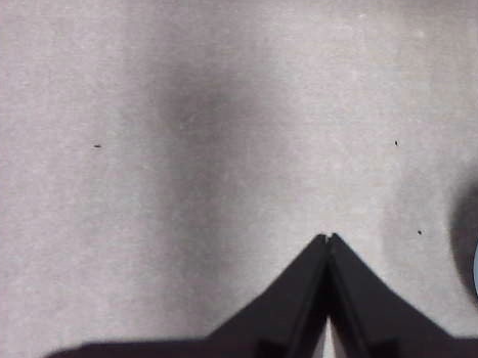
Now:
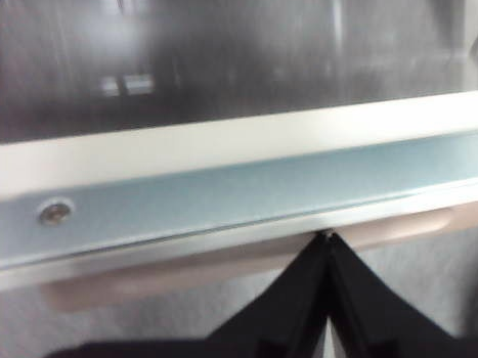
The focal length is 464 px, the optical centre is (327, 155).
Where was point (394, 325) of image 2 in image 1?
on the gripper
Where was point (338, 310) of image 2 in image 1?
on the gripper
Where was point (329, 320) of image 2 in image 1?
on the gripper
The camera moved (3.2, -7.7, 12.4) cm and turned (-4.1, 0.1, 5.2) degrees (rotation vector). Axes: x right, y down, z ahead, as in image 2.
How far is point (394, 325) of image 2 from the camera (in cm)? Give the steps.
Same point in image 1: it moves with the camera, so can't triangulate
Depth ≈ 8.2 cm
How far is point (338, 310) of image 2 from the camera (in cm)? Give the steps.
Same point in image 1: it moves with the camera, so can't triangulate
Depth ≈ 10.3 cm
